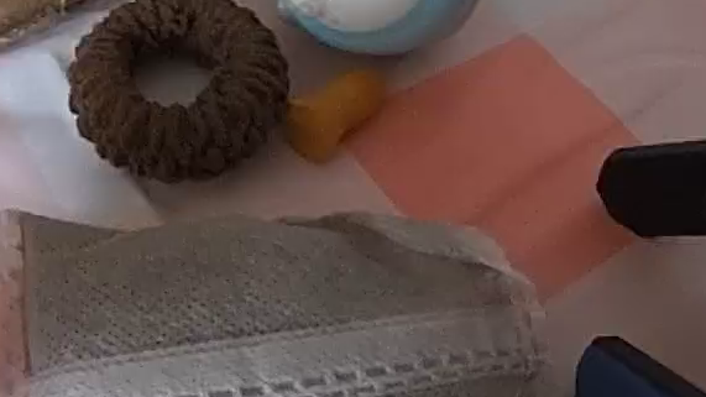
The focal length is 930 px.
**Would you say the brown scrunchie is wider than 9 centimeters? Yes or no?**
no

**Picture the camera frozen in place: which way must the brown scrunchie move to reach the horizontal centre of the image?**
right

